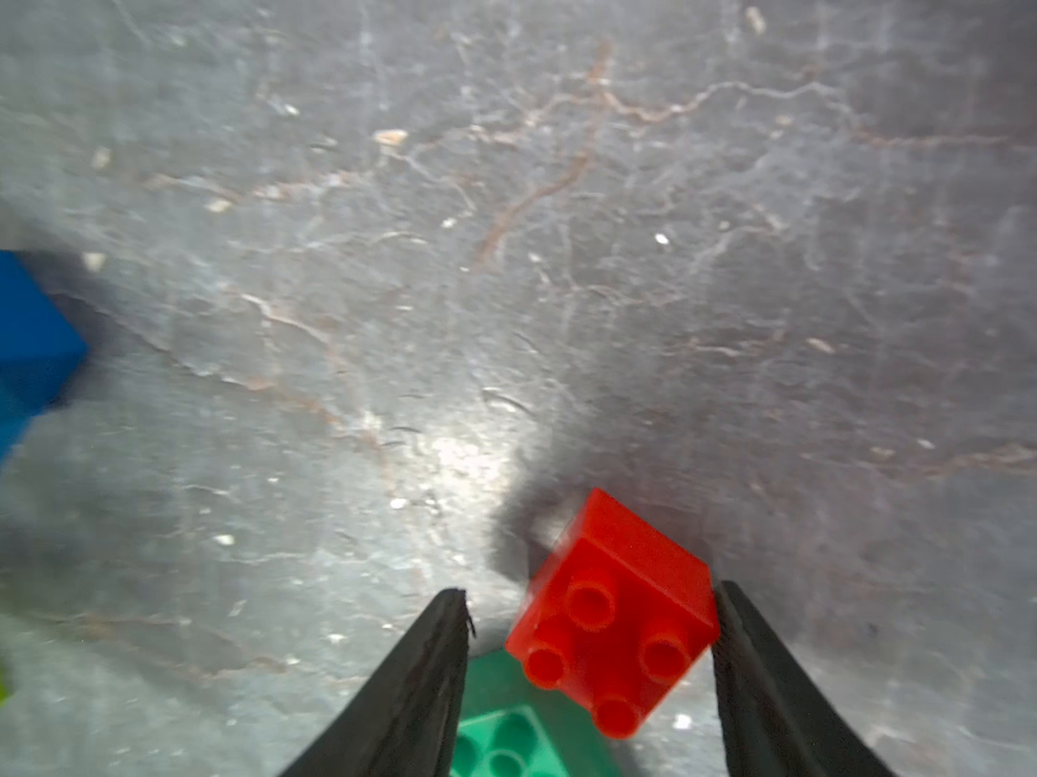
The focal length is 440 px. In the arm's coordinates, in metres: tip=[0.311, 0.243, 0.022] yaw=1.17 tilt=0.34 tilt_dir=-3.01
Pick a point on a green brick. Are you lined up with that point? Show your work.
Green brick: pixel (526, 732)
Spot straight below the gripper: (586, 626)
Gap right in the picture ≈ -0.014 m
Gap up in the picture ≈ -0.024 m
Picture right, in the arm's axes = (cos(yaw), sin(yaw)) = (cos(1.17), sin(1.17)) = (0.390, 0.921)
Picture up, in the arm's axes = (-sin(yaw), cos(yaw)) = (-0.921, 0.390)
Move = gap right * picture right + gap up * picture up = -0.014 * (0.390, 0.921) + (-0.024) * (-0.921, 0.390) = (0.017, -0.022) m
Goal = tip + move = (0.311, 0.243) + (0.017, -0.022) = (0.328, 0.221) m
Distance to move = sqrt(0.017^2 + (-0.022)^2) = 0.028 m
Lined up (within 0.02 m)? 0.028 >= 0.02, so no
